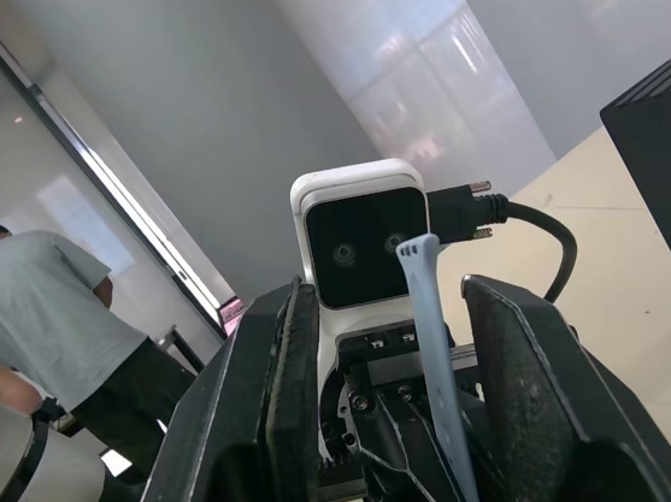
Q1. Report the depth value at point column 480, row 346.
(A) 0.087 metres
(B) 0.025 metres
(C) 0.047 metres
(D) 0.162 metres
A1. A

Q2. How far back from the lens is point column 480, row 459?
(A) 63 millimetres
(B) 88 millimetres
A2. B

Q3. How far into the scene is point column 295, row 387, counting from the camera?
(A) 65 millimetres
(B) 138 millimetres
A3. A

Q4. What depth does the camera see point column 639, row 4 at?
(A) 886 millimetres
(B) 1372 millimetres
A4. A

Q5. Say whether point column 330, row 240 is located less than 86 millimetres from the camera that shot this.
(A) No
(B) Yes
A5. A

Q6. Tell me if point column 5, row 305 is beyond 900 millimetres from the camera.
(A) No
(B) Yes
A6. B

